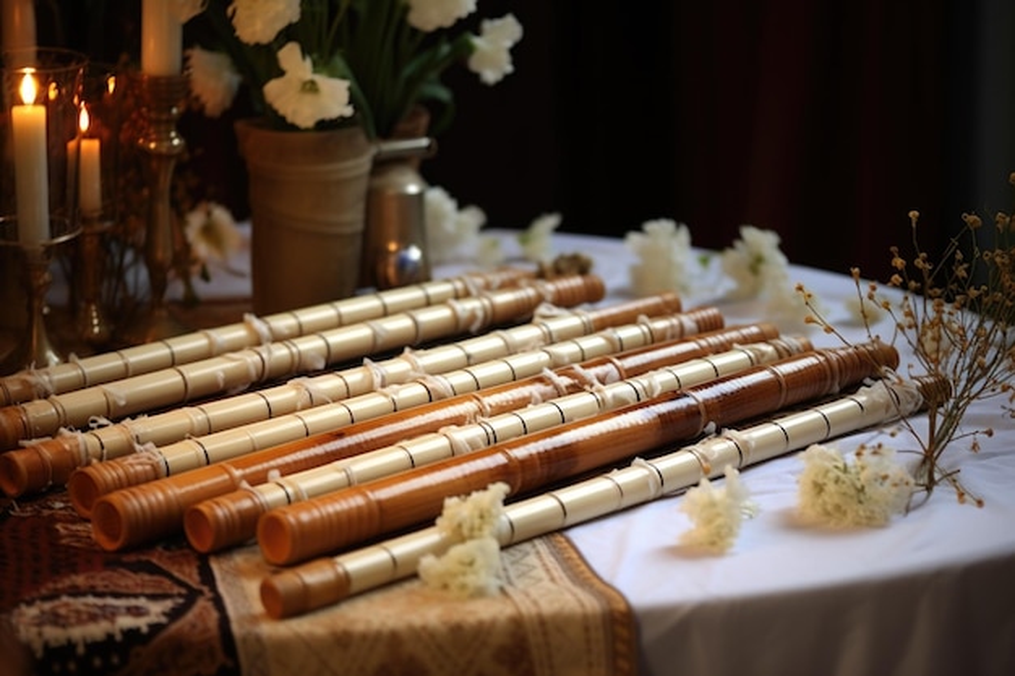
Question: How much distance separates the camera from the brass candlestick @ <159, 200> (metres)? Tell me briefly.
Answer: 1.78 m from the camera.

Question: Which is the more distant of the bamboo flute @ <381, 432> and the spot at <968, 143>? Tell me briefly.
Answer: Probably the spot at <968, 143>.

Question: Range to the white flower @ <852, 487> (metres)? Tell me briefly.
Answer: The white flower @ <852, 487> sits about 1.47 m away.

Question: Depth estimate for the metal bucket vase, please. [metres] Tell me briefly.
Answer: Somewhere near 1.84 m.

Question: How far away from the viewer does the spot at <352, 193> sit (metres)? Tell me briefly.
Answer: It's about 1.85 m away.

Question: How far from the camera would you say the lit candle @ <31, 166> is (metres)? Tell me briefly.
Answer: About 1.63 m.

